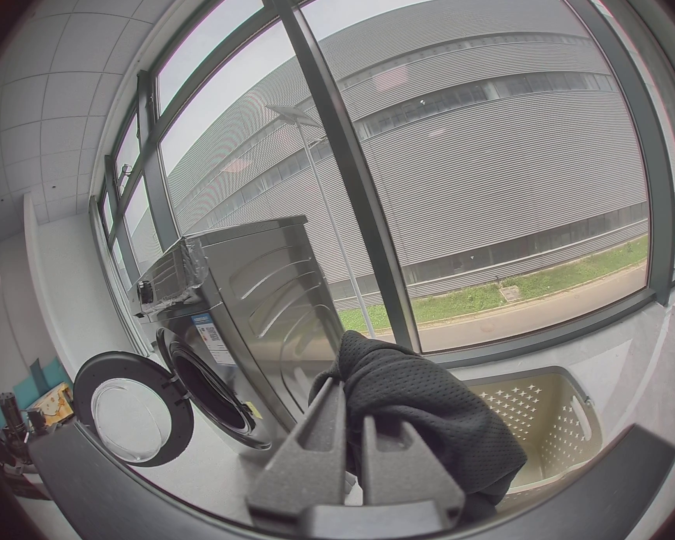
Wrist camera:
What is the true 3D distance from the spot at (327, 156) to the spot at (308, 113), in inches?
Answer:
9.1
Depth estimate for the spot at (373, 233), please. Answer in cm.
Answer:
68.2
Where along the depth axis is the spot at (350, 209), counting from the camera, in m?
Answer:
0.812
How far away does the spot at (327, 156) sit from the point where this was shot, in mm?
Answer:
780
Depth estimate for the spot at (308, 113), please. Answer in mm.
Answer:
750
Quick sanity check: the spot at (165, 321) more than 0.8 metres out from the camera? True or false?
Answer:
False
